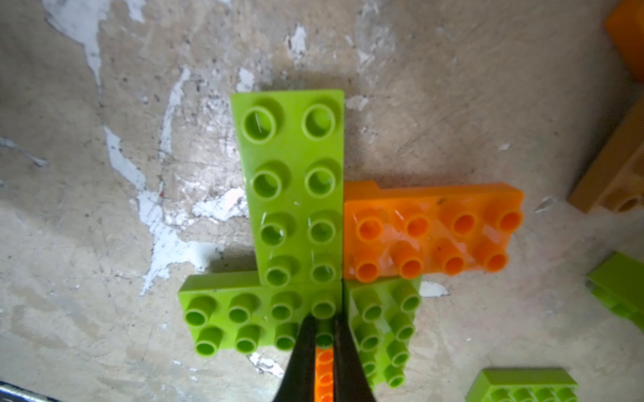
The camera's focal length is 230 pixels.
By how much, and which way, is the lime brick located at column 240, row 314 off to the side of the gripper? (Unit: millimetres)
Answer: 33 millimetres left.
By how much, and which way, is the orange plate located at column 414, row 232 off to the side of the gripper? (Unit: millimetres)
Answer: 32 millimetres right.
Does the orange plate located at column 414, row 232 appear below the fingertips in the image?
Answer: No.
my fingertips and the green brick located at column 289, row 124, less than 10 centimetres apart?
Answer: Yes.
